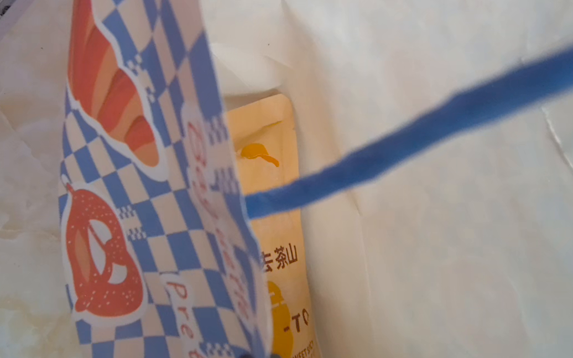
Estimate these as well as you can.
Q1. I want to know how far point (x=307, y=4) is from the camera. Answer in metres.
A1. 0.144

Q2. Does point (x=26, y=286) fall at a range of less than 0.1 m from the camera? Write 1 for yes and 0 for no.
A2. 0

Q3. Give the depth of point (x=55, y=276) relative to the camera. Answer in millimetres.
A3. 278

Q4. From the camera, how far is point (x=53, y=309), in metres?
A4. 0.273

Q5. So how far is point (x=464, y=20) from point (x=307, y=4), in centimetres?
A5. 5.6

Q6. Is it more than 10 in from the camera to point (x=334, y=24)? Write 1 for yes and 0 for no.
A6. 0

